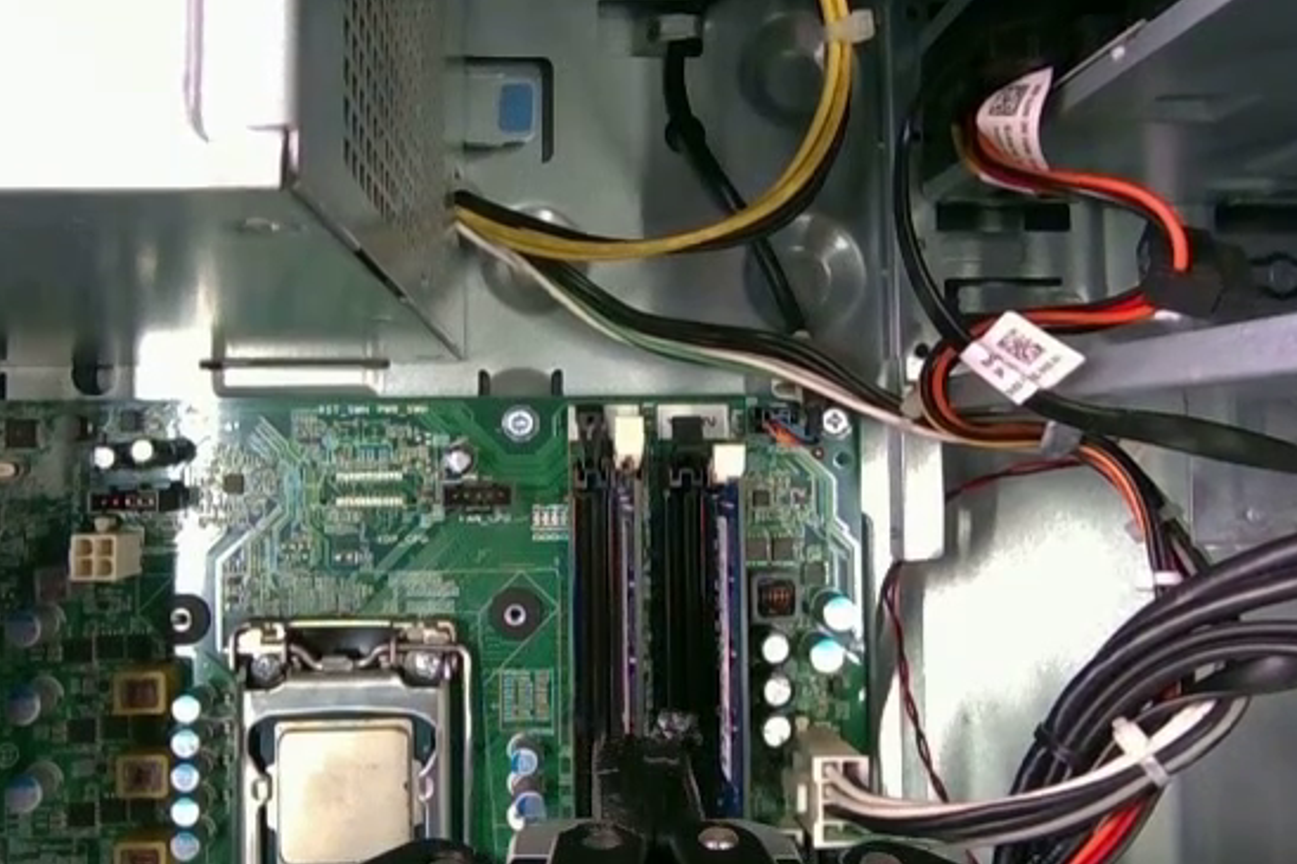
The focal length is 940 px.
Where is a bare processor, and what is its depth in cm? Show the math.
Position in the image: (344, 798)
Opposite edges: (269, 799), (411, 792)
Span in pixels = √((411 − 269)² + (799 − 792)²) = 142 px
Actual span ≈ 3.1 cm
Distance = focal length × actual span ÷ span in pixels = 940 × 3.1 ÷ 142 = 20.5 cm
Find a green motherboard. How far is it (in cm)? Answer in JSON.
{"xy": [375, 467], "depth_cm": 21.5}
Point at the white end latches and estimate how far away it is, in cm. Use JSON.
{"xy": [727, 462], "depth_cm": 19.6}
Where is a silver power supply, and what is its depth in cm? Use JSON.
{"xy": [67, 17], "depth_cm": 7.4}
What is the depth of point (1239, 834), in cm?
23.9
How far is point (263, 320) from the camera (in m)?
0.15
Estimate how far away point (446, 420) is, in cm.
21.6
